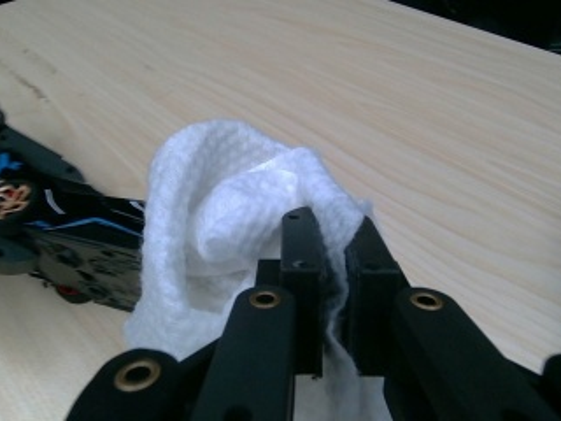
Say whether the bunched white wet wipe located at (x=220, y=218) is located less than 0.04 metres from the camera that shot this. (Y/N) N
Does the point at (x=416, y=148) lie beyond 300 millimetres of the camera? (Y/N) N
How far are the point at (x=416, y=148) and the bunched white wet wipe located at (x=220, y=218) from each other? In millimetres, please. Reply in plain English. The distance of the point at (x=416, y=148) from the bunched white wet wipe located at (x=220, y=218) is about 195 millimetres.
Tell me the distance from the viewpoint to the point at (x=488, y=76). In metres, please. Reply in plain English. Measured from the camera, the point at (x=488, y=76) is 0.312 metres away.
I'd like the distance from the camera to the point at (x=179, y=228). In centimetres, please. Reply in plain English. The estimated depth of the point at (x=179, y=228) from the camera is 9.7 centimetres.
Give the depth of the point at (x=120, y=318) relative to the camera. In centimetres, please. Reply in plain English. The point at (x=120, y=318) has a depth from the camera of 17.9 centimetres.
